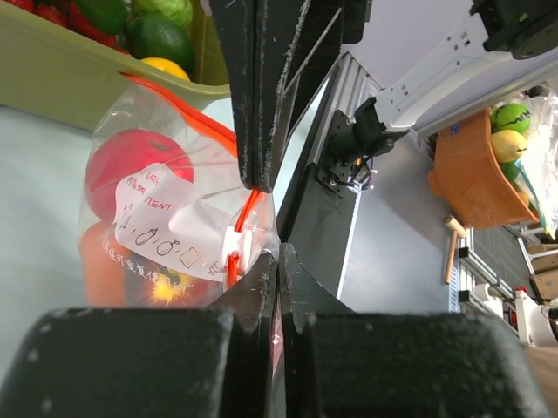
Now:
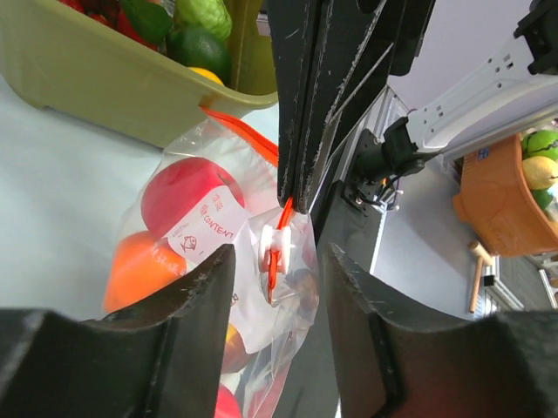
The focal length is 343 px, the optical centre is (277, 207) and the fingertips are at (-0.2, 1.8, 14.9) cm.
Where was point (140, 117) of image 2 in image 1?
[101, 111]
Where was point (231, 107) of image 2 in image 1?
[191, 99]
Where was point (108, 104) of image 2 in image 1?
[65, 101]
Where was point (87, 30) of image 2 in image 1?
[27, 25]
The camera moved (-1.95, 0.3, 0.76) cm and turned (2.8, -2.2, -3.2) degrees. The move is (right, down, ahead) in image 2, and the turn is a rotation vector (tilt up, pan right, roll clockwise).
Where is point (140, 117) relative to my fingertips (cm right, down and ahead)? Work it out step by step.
In image 1: (101, 111)
Lens distortion: small
With the camera's turn undone = (101, 111) rotated by (-2.8, 2.2, 3.2) degrees = (124, 121)
Shift in x = 124 - 140 = -16 px
Pixels from centre = 124 - 277 = -153 px
Depth = (focal length * move right - pixels from centre * move ahead) / shift = (343 * (-1.95) - (-153) * 0.76) / (-16) = (-668.85 - (-116.28)) / (-16) = -552.57 / (-16) = 34.5 cm
Right of the camera = (x - centre x) * depth / focal length = (140 - 277) * 34.5 / 343 = -13.8 cm
Down from the camera = (y - centre y) * depth / focal length = (117 - 207) * 34.5 / 343 = -9.1 cm
From the fingertips = (right, down, depth) - fingertips = (-13.8, -9.1, 34.5) - (-0.2, 1.8, 14.9) = (-13.6, -10.9, 19.6) cm
Is that point where the fingertips would close? no
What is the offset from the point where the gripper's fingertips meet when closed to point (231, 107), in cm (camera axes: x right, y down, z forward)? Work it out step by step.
In image 1: (191, 99)
Lens distortion: small
With the camera's turn undone = (191, 99) rotated by (-2.8, 2.2, 3.2) degrees = (212, 114)
Shift in x = 212 - 231 = -19 px
Pixels from centre = 212 - 277 = -65 px
Depth = (focal length * move right - pixels from centre * move ahead) / shift = (343 * (-1.95) - (-65) * 0.76) / (-19) = (-668.85 - (-49.4)) / (-19) = -619.45 / (-19) = 32.6 cm
Right of the camera = (x - centre x) * depth / focal length = (231 - 277) * 32.6 / 343 = -4.4 cm
Down from the camera = (y - centre y) * depth / focal length = (107 - 207) * 32.6 / 343 = -9.5 cm
From the fingertips = (right, down, depth) - fingertips = (-4.4, -9.5, 32.6) - (-0.2, 1.8, 14.9) = (-4.2, -11.3, 17.7) cm
Is that point where the fingertips would close? no
